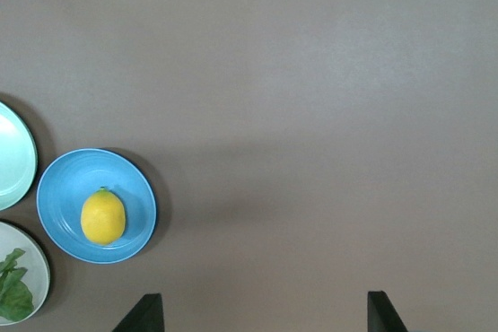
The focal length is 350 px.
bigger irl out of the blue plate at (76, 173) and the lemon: the blue plate
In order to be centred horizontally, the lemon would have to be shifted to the right.
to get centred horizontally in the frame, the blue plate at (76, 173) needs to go right.
